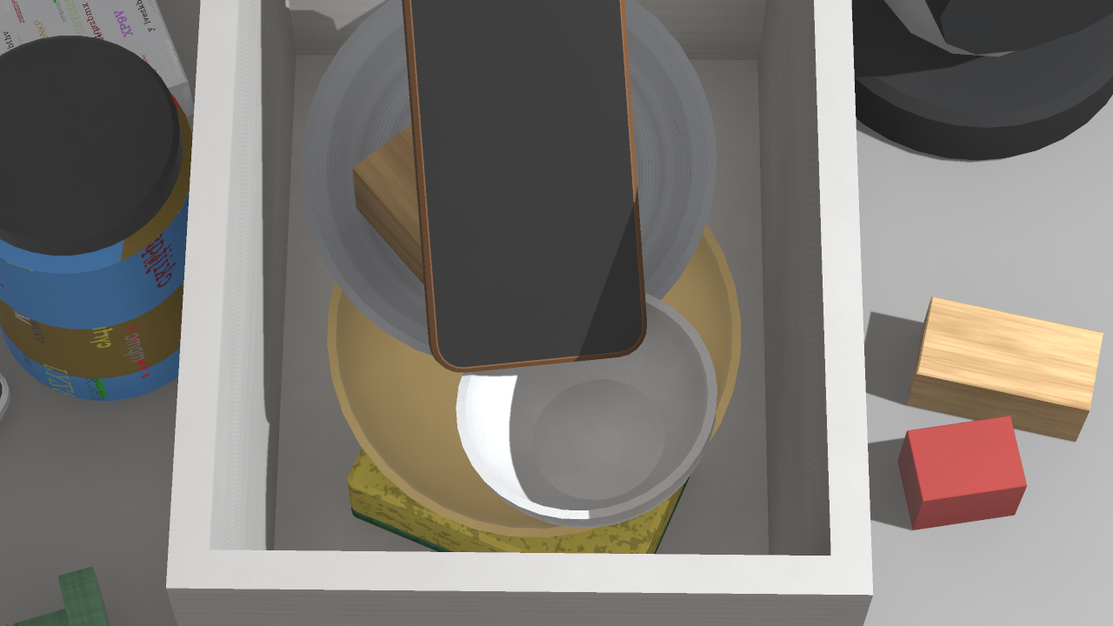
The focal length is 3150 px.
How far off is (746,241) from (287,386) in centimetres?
17.9

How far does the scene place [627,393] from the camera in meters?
1.038

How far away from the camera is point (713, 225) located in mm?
1176

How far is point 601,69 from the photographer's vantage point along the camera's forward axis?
1.005m

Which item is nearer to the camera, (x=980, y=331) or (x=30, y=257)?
(x=30, y=257)

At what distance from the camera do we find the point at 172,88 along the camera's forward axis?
117.1 centimetres

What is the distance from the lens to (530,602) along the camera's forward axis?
2.948 feet

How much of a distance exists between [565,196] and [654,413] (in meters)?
0.080

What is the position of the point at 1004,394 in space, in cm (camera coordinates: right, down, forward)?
(16.0, 2.9, 112.2)

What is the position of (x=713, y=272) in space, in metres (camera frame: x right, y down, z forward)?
(0.054, -0.014, 1.086)

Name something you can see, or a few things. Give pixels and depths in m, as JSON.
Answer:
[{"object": "block", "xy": [1005, 368], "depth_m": 1.124}, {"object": "jar", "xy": [91, 217], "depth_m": 1.026}]

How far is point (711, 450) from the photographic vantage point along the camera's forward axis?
3.740 ft

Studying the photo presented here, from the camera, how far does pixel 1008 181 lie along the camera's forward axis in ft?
3.900

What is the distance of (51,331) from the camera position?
1087mm

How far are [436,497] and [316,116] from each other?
0.446ft

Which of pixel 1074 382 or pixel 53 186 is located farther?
pixel 1074 382

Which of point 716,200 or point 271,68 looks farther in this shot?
point 716,200

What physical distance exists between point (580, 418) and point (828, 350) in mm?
138
